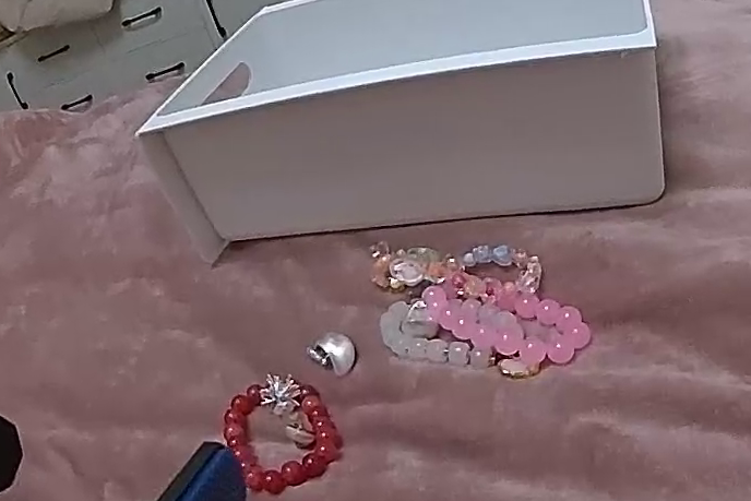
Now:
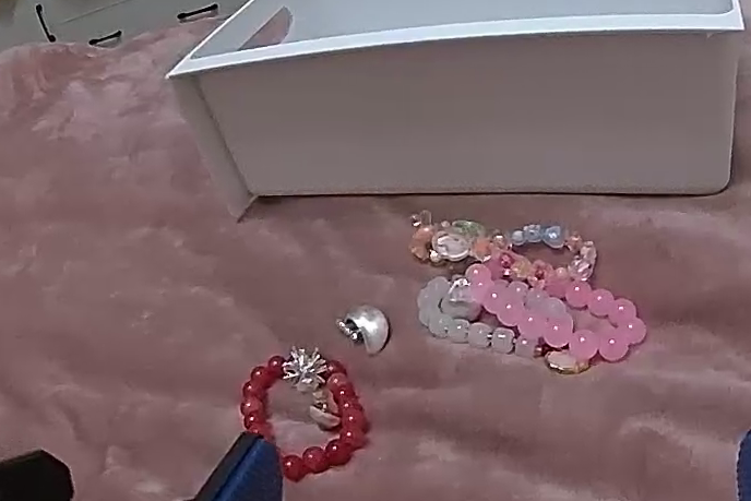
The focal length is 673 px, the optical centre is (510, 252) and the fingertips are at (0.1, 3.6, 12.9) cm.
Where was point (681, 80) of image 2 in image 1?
[609, 99]
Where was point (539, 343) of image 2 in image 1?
[492, 353]
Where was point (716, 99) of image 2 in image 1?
[642, 114]
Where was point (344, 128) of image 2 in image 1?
[302, 171]
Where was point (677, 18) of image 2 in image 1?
[599, 41]
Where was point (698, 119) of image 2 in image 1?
[627, 135]
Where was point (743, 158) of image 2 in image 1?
[677, 168]
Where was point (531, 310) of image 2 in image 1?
[483, 324]
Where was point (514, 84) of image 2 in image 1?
[451, 118]
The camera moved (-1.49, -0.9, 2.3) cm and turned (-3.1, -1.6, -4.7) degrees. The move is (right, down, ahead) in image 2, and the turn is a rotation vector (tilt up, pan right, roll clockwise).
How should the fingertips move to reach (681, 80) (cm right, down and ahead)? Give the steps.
In image 1: (609, 99)
Lens distortion: too large to triangulate
Depth ≈ 27.8 cm
Right of the camera ≈ 7.4 cm
Down from the camera ≈ -7.4 cm
Offset = (right, down, depth) - fingertips = (7.4, -7.4, 27.8) - (0.1, 3.6, 12.9) = (7.3, -11.0, 14.9) cm
Between the fingers? no
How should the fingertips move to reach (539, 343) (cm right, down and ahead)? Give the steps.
In image 1: (492, 353)
Lens distortion: small
Without the rotation = (492, 353) rotated by (3.1, 1.6, 4.7) degrees = (504, 315)
Parallax in x = 504 - 539 = -35 px
Pixels from centre = 504 - 510 = -6 px
Depth = (focal length * move right - pixels from centre * move ahead) / parallax = (673 * (-1.49) - (-6) * 2.3) / (-35) = (-1002.77 - (-13.8)) / (-35) = -988.97 / (-35) = 28.3 cm
Right of the camera = (x - centre x) * depth / focal length = (539 - 510) * 28.3 / 673 = 1.2 cm
Down from the camera = (y - centre y) * depth / focal length = (343 - 252) * 28.3 / 673 = 3.8 cm
Offset = (right, down, depth) - fingertips = (1.2, 3.8, 28.3) - (0.1, 3.6, 12.9) = (1.1, 0.2, 15.4) cm
Between the fingers? no
